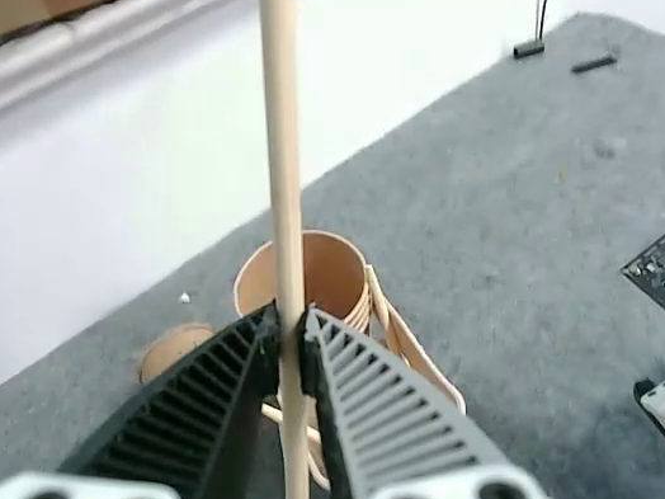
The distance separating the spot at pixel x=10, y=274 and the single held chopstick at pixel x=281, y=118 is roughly 18.6 inches.
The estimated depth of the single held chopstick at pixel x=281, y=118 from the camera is 4.6 inches.
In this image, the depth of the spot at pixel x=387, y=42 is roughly 24.7 inches.
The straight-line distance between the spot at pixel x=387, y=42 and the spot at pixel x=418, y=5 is 2.0 inches.
